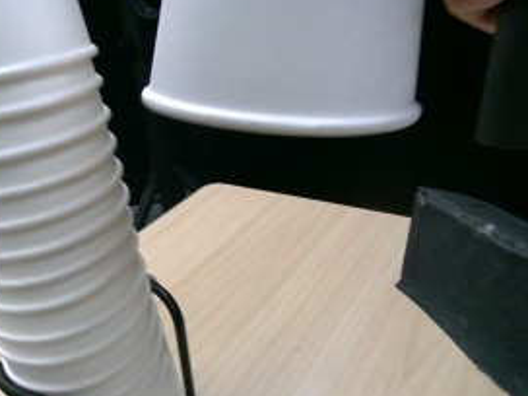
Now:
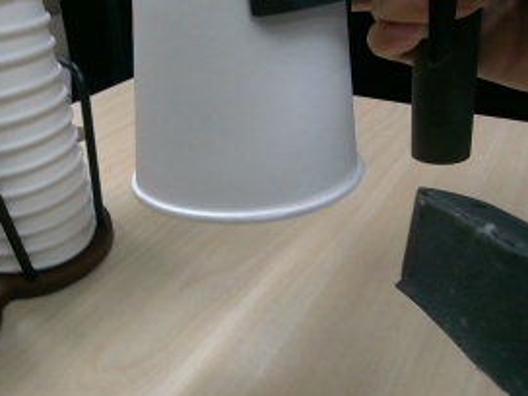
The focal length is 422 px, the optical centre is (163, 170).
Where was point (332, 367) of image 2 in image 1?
out of view
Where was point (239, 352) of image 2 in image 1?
out of view
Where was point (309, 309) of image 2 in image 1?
out of view
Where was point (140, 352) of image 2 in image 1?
out of view
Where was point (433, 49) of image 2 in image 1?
moved
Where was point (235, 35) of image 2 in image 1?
out of view
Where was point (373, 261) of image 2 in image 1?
out of view
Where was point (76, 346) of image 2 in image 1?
out of view
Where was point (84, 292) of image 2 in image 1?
out of view
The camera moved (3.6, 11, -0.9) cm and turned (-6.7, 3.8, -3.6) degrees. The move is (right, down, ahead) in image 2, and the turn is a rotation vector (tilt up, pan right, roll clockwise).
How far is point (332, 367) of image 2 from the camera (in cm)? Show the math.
In image 1: out of view, so can't triangulate
Depth ≈ 20.2 cm
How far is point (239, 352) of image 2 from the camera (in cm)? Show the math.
In image 1: out of view, so can't triangulate
Depth ≈ 21.4 cm
